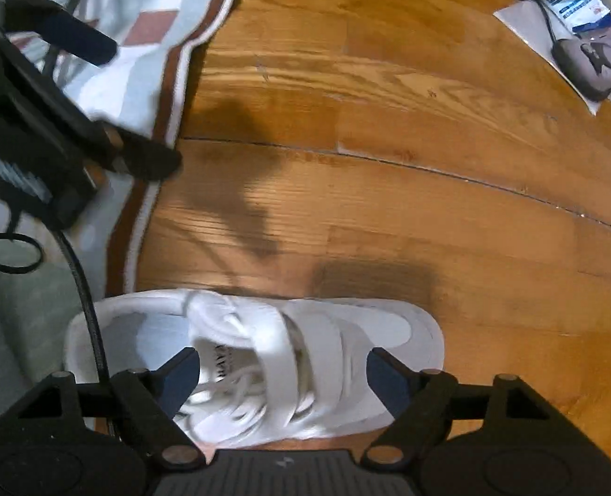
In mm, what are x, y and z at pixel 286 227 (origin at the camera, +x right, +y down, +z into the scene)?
(-16, -17, 297)

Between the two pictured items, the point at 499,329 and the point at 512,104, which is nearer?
the point at 499,329

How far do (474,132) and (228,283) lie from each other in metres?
0.297

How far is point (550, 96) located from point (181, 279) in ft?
1.700

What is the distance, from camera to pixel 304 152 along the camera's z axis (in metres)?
0.314

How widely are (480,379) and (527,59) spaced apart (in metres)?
0.446

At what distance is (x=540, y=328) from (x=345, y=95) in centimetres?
30.8

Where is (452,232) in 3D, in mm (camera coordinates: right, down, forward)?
(137, -16, 308)

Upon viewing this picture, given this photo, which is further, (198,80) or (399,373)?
(198,80)

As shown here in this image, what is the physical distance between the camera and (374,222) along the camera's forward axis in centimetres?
30.4

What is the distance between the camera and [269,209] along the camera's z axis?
30.0 cm

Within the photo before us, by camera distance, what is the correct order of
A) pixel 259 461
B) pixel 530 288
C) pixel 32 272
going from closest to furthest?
pixel 259 461, pixel 32 272, pixel 530 288

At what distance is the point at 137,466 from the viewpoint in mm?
47

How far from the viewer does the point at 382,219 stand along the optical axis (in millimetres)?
305

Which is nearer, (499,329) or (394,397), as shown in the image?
(394,397)

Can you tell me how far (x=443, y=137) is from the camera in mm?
331

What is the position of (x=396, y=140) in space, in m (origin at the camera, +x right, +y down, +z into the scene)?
(0.089, -0.106, 0.325)

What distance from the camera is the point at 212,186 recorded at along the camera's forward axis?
301 mm

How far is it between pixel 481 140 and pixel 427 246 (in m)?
0.147

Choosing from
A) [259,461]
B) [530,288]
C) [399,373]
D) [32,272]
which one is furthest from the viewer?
[530,288]

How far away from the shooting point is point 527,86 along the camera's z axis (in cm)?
36.9

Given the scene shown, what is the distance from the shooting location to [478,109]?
1.136 ft

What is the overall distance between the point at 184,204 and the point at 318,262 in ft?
0.416
